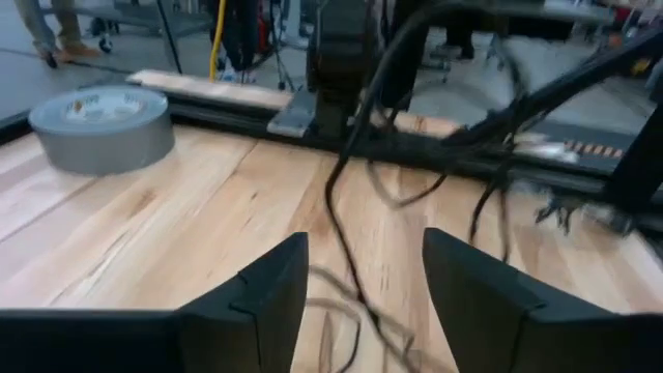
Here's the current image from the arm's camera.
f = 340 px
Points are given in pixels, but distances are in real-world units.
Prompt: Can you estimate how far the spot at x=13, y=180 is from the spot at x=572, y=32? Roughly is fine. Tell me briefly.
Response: Somewhere around 38 inches.

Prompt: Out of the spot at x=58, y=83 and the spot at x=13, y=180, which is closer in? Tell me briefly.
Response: The spot at x=13, y=180 is closer.

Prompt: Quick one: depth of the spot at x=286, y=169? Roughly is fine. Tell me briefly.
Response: It's 16 inches away.

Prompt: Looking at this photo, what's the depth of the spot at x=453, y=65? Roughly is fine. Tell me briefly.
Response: 142 inches, roughly.

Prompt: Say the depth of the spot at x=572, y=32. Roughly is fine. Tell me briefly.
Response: About 27 inches.

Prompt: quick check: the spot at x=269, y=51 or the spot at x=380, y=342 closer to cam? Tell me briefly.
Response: It's the spot at x=380, y=342.

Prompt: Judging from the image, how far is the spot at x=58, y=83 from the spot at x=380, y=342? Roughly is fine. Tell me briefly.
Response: Roughly 116 inches in a straight line.

